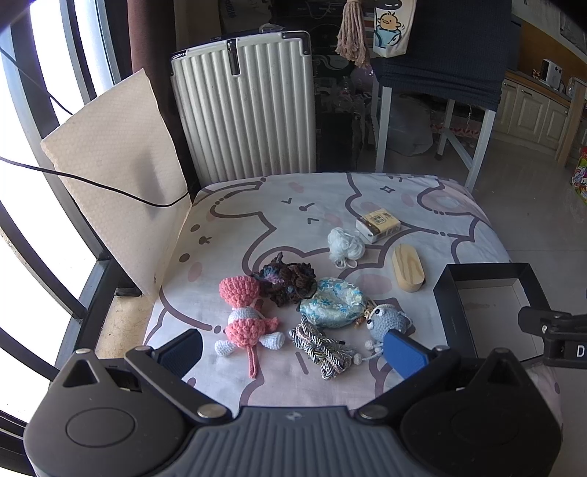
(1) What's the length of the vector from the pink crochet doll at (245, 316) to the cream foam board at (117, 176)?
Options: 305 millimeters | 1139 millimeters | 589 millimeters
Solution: 305 millimeters
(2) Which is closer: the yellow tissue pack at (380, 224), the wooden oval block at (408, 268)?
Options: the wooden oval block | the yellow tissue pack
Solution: the wooden oval block
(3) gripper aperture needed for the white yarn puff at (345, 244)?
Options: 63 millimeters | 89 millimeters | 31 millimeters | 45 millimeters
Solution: 63 millimeters
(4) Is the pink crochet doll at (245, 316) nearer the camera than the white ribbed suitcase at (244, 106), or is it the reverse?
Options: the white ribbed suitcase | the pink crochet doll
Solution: the pink crochet doll
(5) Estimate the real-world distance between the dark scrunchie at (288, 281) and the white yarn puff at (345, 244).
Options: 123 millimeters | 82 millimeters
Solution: 123 millimeters
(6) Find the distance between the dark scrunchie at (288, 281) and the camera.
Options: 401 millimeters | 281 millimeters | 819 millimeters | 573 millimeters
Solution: 401 millimeters
